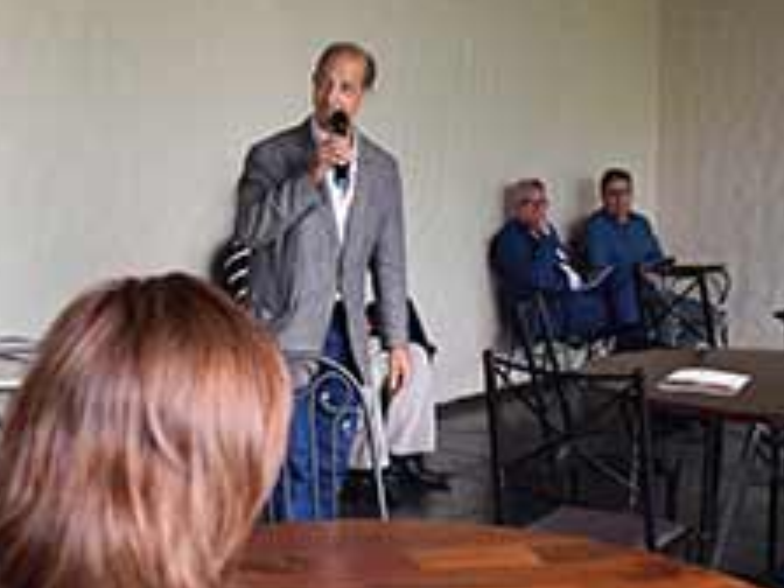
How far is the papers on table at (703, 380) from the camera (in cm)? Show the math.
Endpoints: (662, 377), (748, 384)
Real size: about 23.8 cm
Size in the image = sqrt((748 - 662)^2 + (384 - 377)^2) = 86 px
Focal length: about 1560 px
Distance = focal length * real size / size in the image = 1560 * 23.8 / 86 = 431.7 cm
